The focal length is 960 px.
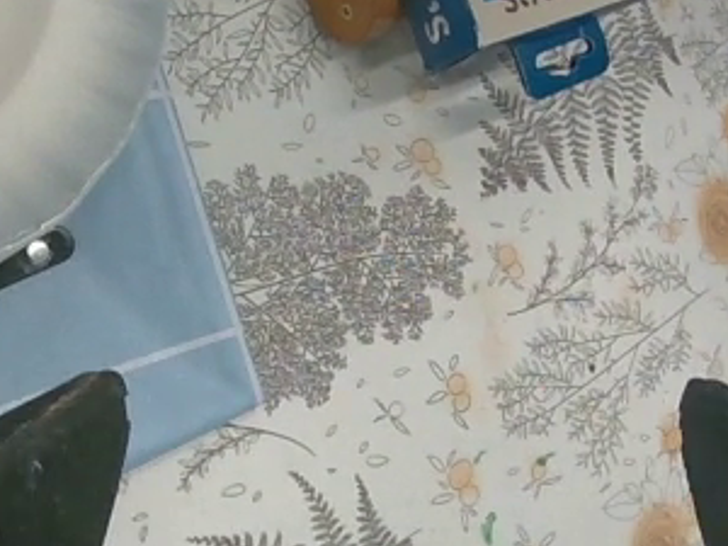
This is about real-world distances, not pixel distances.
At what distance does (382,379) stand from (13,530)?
262mm

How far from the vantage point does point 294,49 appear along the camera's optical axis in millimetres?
359

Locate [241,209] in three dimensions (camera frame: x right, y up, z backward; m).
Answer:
(-0.043, 0.022, -0.343)

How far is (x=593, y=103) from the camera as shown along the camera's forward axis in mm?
444

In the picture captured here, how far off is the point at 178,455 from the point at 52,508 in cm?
20.4

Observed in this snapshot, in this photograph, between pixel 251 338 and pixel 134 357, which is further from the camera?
pixel 251 338

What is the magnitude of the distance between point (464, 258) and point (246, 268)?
99mm

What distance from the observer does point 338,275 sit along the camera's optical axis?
0.362 meters

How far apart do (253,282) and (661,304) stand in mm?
219

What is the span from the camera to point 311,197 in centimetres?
35.8

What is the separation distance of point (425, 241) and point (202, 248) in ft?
0.333

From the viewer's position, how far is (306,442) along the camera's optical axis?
34.9 centimetres

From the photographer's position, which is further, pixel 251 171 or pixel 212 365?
pixel 251 171

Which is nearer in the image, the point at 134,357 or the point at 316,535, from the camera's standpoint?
the point at 134,357

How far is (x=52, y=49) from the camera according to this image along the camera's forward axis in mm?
276

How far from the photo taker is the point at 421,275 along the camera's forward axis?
382 millimetres

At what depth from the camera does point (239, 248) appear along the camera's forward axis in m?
0.341

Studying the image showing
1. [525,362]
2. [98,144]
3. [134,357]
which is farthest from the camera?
[525,362]

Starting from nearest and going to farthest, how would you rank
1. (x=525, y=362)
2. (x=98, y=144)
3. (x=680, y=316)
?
(x=98, y=144)
(x=525, y=362)
(x=680, y=316)

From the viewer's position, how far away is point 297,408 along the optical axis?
347mm

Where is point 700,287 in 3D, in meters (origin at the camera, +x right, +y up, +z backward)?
(0.171, -0.007, -0.476)

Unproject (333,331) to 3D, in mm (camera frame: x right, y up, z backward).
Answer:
(-11, -22, -358)

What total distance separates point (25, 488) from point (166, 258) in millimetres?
206
